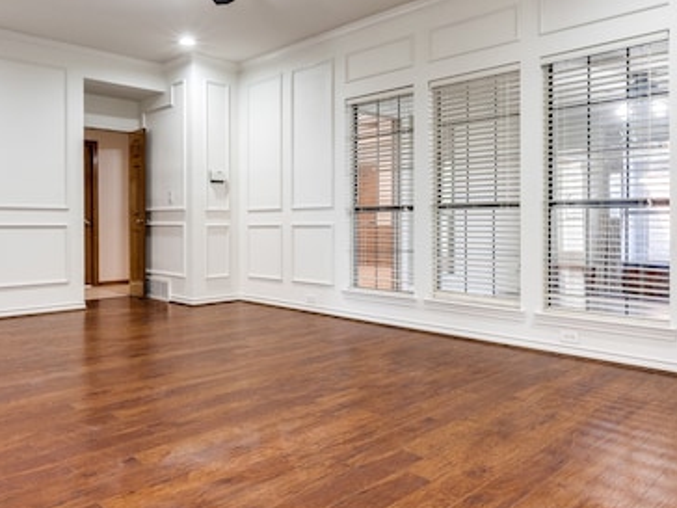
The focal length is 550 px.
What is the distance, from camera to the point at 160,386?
128 inches

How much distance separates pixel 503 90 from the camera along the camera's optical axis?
14.7 feet

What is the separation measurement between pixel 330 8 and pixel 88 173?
16.6ft

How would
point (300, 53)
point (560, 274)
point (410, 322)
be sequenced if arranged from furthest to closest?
point (300, 53)
point (410, 322)
point (560, 274)

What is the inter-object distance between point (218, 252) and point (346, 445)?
4.60 m

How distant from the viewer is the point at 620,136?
12.7ft

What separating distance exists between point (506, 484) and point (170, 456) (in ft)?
4.32

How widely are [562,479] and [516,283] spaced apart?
2.44 meters

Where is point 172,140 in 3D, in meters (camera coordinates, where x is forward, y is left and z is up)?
(6.68, 2.06, 1.40)

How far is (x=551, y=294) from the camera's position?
4.29m

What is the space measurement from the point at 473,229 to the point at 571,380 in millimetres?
1596

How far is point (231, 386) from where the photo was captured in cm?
329

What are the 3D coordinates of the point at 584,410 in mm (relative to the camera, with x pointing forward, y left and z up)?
(2951, -1262, -795)

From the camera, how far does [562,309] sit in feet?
13.9

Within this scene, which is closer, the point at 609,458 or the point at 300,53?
the point at 609,458

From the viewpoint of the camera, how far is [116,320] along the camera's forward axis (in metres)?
5.45

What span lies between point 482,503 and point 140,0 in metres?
4.72

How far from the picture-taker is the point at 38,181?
579 cm

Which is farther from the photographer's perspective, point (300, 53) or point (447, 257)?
point (300, 53)

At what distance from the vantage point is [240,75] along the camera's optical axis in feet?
22.4

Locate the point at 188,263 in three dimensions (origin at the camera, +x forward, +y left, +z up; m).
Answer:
(6.49, 1.77, -0.10)

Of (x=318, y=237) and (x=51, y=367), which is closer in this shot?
(x=51, y=367)

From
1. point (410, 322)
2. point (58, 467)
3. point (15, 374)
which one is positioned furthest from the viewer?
point (410, 322)
